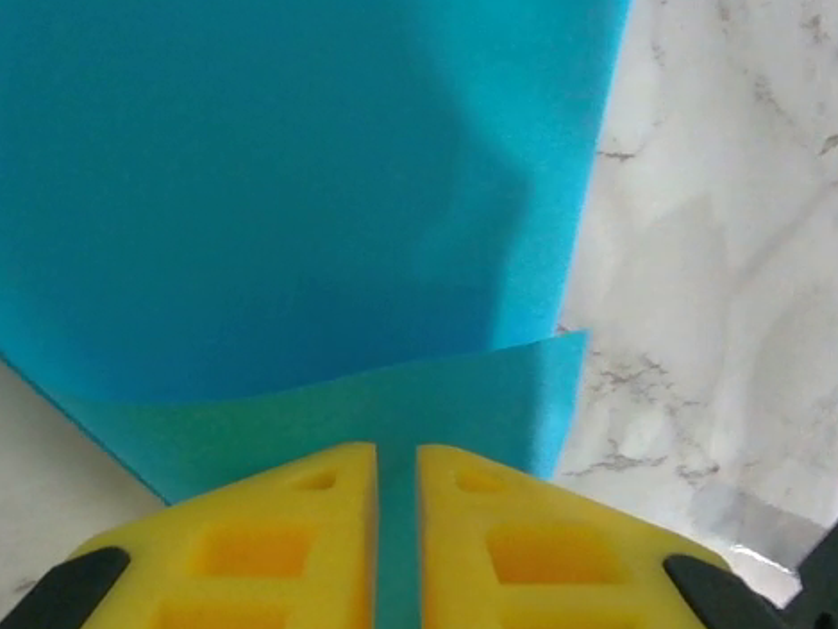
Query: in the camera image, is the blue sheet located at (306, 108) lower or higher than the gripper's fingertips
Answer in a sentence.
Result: In the camera image, the blue sheet located at (306, 108) appears higher than the gripper's fingertips.
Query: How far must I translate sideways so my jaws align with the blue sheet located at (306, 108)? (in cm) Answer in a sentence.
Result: My estimate is 1.2 cm to the left.
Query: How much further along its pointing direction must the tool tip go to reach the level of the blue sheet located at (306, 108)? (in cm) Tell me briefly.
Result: Still 1.9 cm.
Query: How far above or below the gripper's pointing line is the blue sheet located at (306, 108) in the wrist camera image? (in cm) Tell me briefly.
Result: Looks like 4.6 cm up.
